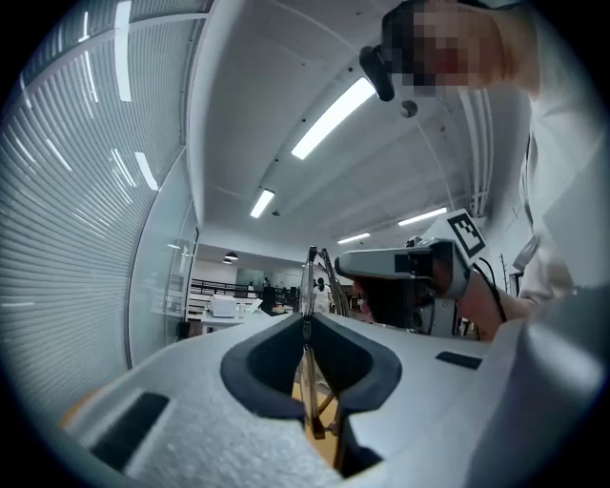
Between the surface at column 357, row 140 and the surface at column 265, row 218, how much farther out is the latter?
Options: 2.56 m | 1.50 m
2.56 m
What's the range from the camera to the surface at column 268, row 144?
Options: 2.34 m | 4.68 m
2.34 m
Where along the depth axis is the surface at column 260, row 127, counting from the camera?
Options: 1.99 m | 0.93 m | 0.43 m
1.99 m
